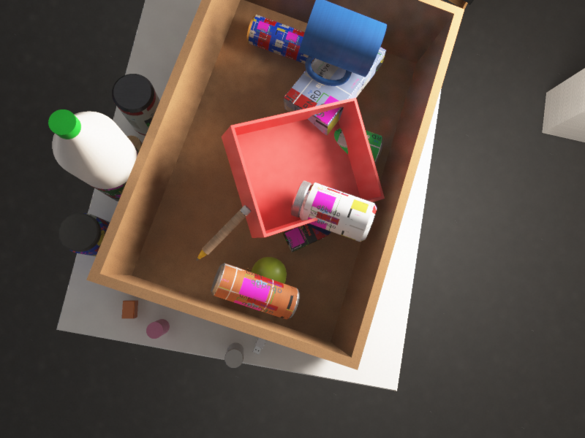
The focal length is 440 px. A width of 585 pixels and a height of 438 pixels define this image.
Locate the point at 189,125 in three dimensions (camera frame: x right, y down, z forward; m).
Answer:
(-0.191, -0.172, 0.814)

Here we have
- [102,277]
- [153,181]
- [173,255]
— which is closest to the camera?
[102,277]

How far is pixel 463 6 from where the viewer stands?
1697 millimetres

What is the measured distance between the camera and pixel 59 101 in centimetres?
158.8

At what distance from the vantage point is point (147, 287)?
0.640 metres

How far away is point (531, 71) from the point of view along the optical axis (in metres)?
1.786

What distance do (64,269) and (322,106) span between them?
3.976 feet

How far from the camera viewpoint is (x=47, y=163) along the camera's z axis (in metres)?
1.553

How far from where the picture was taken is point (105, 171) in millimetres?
574

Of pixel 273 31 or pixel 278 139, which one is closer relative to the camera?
pixel 278 139

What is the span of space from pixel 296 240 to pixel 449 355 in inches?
42.35

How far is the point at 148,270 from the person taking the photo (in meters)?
0.782

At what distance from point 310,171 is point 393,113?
0.785ft

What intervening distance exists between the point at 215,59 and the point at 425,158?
44.7cm

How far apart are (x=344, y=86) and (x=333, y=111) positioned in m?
0.051

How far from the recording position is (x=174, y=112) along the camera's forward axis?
697 mm

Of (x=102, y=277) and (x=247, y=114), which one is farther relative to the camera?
(x=247, y=114)

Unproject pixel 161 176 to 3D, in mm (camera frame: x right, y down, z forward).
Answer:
(-222, -72, 748)

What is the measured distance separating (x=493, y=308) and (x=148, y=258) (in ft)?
4.378

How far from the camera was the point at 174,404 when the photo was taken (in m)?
1.481

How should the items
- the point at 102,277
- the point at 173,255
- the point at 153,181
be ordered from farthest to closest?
the point at 173,255, the point at 153,181, the point at 102,277

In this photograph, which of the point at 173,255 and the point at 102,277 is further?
the point at 173,255

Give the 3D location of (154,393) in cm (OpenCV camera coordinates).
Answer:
(-46.2, 58.4, 148.0)
